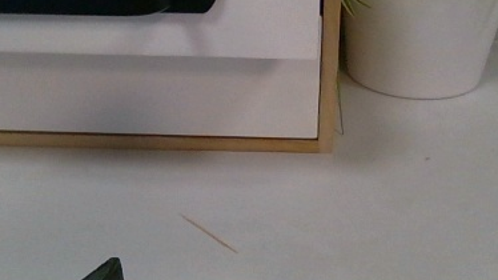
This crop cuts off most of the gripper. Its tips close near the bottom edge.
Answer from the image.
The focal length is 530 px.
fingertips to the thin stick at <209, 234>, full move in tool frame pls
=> left: 6.0 centimetres, then down: 15.1 centimetres, then forward: 19.8 centimetres
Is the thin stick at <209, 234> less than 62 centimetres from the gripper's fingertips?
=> yes
